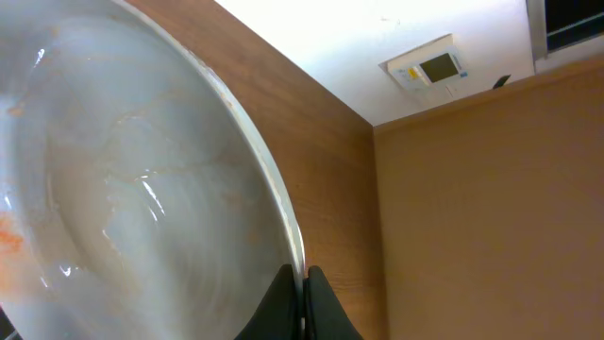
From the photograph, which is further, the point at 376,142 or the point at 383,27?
the point at 376,142

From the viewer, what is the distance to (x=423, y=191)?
2.402 feet

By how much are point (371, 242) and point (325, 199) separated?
0.191m

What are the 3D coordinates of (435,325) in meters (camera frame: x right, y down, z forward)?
(0.290, 0.333, 0.646)

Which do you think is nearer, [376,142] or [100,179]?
[100,179]

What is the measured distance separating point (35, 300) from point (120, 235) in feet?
0.193

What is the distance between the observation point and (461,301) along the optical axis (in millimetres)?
631

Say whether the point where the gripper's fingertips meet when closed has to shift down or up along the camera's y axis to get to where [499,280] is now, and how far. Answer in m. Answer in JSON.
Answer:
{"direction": "down", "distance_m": 0.186}

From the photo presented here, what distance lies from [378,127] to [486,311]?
1.598 feet

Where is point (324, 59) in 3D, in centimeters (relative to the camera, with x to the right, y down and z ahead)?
(4.8, -21.0, 59.1)

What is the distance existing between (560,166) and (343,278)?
47.5cm

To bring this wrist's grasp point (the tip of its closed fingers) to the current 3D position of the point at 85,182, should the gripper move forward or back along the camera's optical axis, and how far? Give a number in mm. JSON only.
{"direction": "forward", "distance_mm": 20}

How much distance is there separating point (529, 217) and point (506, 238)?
0.059m

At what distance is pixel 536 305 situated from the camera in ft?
1.843

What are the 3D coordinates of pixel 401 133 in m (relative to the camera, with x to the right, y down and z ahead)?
(0.268, -0.092, 0.801)

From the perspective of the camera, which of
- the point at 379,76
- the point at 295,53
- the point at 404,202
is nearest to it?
the point at 295,53

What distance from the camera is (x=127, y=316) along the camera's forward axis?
0.124 metres

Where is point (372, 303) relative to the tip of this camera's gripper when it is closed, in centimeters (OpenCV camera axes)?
(15.2, 24.5, 54.0)

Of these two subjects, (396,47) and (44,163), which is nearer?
(44,163)

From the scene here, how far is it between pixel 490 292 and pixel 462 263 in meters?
0.070

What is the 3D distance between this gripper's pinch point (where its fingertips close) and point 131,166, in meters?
0.069

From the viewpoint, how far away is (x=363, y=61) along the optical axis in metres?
0.598

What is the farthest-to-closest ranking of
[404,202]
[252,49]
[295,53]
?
[404,202], [295,53], [252,49]

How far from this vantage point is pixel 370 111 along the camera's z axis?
783 mm

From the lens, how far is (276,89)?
0.541 metres

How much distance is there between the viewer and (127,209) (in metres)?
0.112

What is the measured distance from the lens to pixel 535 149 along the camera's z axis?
0.621 meters
